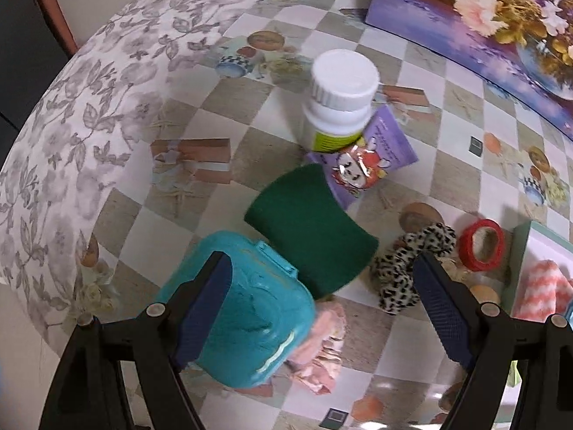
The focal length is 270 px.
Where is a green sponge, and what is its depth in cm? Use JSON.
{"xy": [296, 211], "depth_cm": 20.0}
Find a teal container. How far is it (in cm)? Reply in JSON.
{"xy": [264, 318], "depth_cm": 12.8}
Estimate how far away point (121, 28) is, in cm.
32.1
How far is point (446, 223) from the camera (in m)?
0.253
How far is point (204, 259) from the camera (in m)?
0.137
